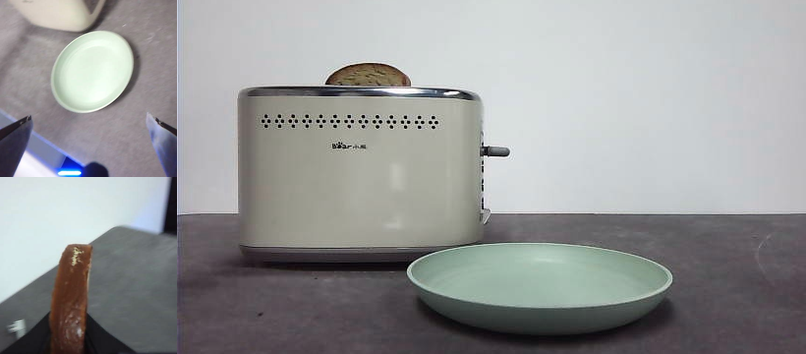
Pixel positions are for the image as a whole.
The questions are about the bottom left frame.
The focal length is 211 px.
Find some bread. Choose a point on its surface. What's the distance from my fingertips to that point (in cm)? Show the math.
Where the fingertips would meet: at (66, 313), depth ≈ 13.3 cm
Bread: at (70, 298), depth ≈ 9.2 cm
Forward = object depth - fingertip depth = 9.2 - 13.3 = -4.1 cm
Right of the fingertips ≈ 0.2 cm
Down from the fingertips ≈ -1.5 cm
Straight-line distance = √(forward² + right² + down²) = √((-4.1)² + 0.2² + (-1.5)²) = 4.4 cm
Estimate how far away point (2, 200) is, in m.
0.624
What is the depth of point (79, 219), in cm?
91.4
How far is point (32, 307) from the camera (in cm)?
71.5
